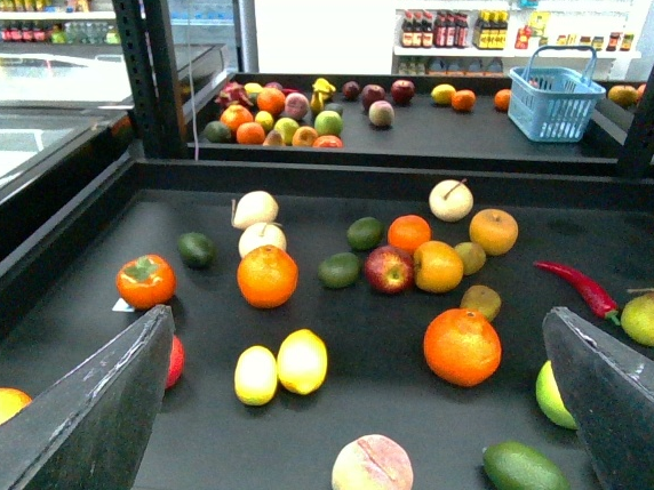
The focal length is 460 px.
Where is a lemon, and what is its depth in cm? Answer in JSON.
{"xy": [303, 361], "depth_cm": 59.2}
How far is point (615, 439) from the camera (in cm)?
8.0
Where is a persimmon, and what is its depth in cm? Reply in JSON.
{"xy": [144, 280], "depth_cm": 71.8}
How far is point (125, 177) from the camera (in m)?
1.043
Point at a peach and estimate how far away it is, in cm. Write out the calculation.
Position in the image: (372, 466)
Opposite edges: (335, 462), (411, 462)
Span in pixels = 411 - 335 = 76 px
True span ≈ 7.9 cm
Distance = focal length · true span / span in pixels = 460 · 7.9 / 76 = 47.8 cm
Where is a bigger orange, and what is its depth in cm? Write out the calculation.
Position in the image: (463, 346)
Opposite edges: (439, 314), (483, 381)
Span in pixels = √((483 - 439)² + (381 - 314)²) = 80 px
True span ≈ 10.1 cm
Distance = focal length · true span / span in pixels = 460 · 10.1 / 80 = 58.1 cm
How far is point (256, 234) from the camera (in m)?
0.828
